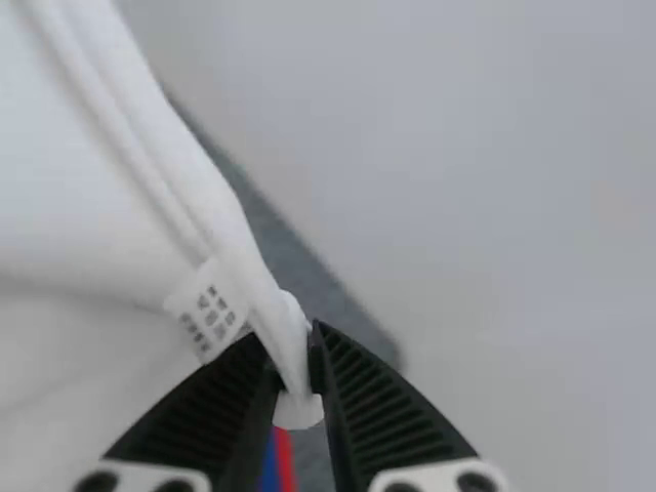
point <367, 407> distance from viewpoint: 0.10 metres
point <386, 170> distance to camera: 0.47 metres
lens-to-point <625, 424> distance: 0.46 metres
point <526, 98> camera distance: 0.39 metres
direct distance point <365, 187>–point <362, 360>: 0.40 metres
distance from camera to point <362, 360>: 0.11 metres
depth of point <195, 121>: 0.55 metres
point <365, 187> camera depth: 0.49 metres
